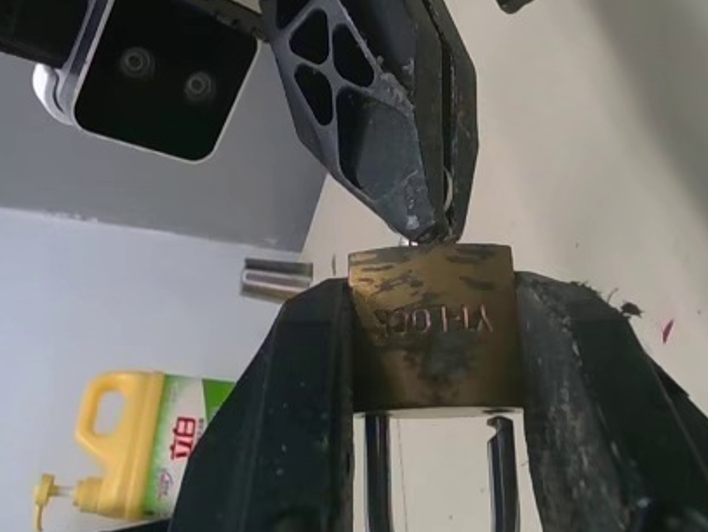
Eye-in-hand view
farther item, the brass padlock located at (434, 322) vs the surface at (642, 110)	The surface at (642, 110).
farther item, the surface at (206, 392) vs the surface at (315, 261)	The surface at (315, 261).
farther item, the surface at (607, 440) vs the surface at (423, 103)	The surface at (423, 103).
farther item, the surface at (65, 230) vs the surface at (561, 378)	The surface at (65, 230).
